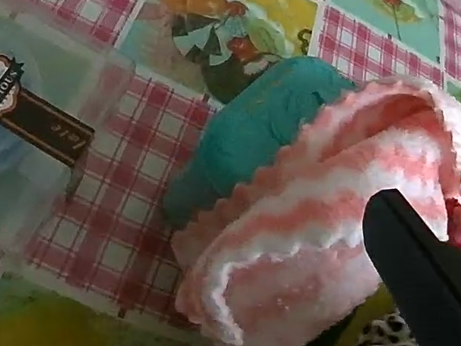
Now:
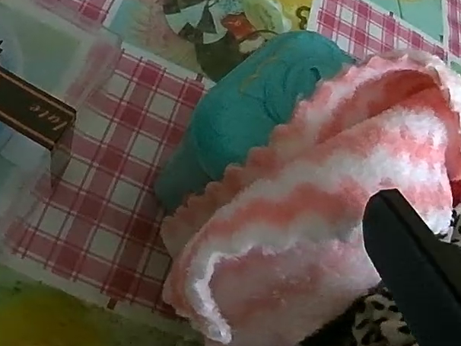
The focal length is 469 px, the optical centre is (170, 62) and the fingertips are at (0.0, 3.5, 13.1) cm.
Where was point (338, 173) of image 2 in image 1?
[337, 187]
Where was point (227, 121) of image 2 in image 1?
[234, 142]
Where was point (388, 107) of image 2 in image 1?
[383, 128]
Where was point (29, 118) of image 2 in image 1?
[50, 137]
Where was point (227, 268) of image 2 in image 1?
[240, 276]
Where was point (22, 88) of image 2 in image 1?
[44, 108]
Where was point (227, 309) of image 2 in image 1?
[238, 315]
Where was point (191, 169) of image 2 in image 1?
[200, 186]
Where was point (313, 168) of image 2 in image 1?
[314, 184]
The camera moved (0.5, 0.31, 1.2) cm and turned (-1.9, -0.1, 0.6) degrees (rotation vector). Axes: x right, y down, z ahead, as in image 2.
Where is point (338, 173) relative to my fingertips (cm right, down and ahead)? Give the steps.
In image 1: (337, 187)
Lens distortion: too large to triangulate
Depth by eye ≈ 11.6 cm
Right of the camera ≈ 4.5 cm
Down from the camera ≈ 2.9 cm
From the fingertips = (right, down, depth) − fingertips = (4.5, 2.9, 11.6) − (0.0, 3.5, 13.1) = (4.5, -0.6, -1.5) cm
Is that point where the fingertips would close? maybe
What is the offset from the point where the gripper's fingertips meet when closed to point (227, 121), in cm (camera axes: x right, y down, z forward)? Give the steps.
In image 1: (234, 142)
Lens distortion: small
With the camera's turn undone = (234, 142) rotated by (1.9, 0.1, -0.6) degrees = (235, 125)
Parallax in x = 235 − 227 = 8 px, too small to triangulate
Depth by eye ≈ 15.0 cm
Right of the camera = (x − centre x) × depth ÷ focal length = (227 − 170) × 15.0 ÷ 469 = 1.8 cm
Down from the camera = (y − centre y) × depth ÷ focal length = (121 − 62) × 15.0 ÷ 469 = 1.9 cm
From the fingertips = (right, down, depth) − fingertips = (1.8, 1.9, 15.0) − (0.0, 3.5, 13.1) = (1.8, -1.6, 1.9) cm
Is that point where the fingertips would close? no
